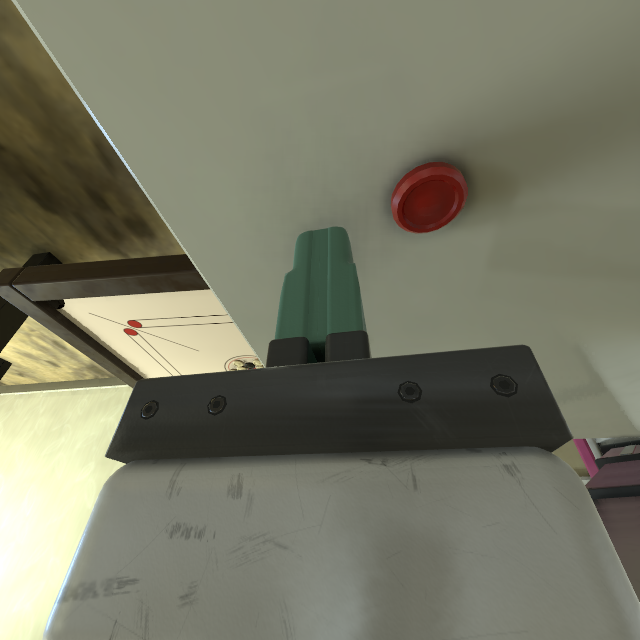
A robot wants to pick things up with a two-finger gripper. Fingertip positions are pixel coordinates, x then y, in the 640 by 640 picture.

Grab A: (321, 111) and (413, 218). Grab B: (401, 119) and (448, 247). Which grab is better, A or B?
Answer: B

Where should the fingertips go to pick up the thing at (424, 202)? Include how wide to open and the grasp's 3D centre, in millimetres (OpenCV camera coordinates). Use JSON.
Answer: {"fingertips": [[369, 223], [493, 163]], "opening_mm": 53, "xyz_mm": [46, -54, 129]}

